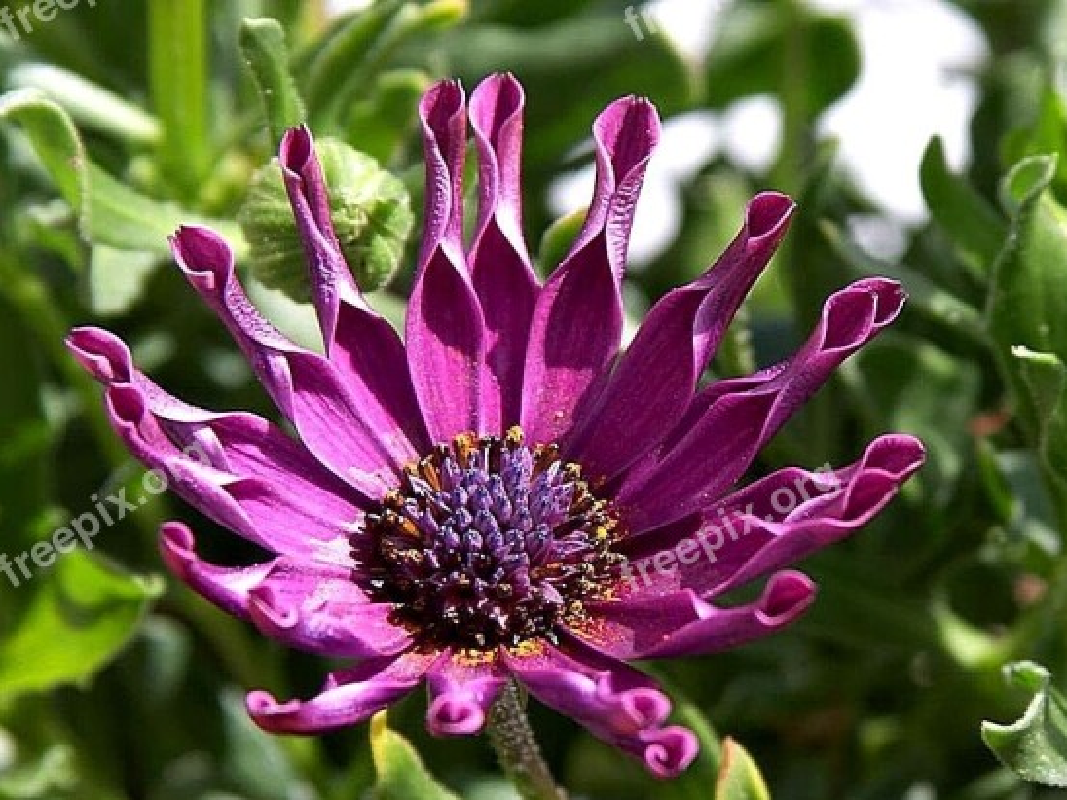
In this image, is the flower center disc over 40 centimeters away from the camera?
No.

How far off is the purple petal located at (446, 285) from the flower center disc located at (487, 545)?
~1.8 centimeters.

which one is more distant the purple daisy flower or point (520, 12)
Point (520, 12).

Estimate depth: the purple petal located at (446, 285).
~19.3 centimeters.

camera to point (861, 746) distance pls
~25.4 centimeters.

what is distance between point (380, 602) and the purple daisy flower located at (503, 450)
~1.4 centimeters.

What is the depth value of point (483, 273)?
~19.6 centimeters.

